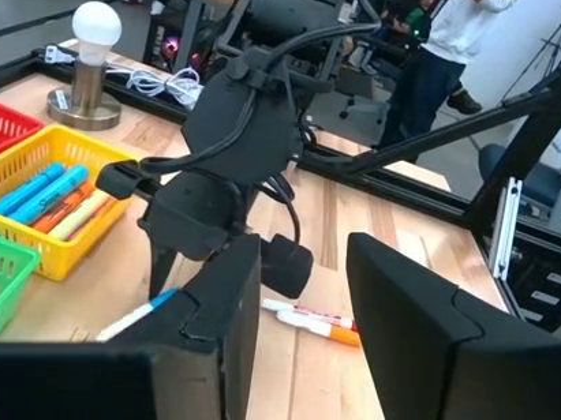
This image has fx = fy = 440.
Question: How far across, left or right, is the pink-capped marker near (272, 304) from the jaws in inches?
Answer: left by 0.3in

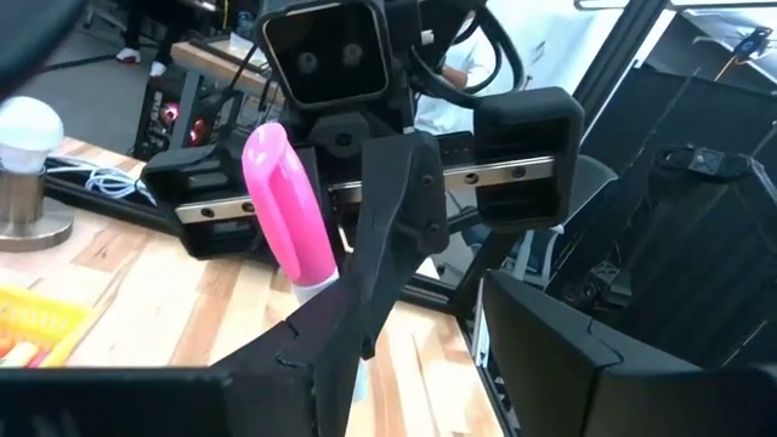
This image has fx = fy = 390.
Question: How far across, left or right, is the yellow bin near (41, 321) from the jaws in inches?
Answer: left by 11.8in

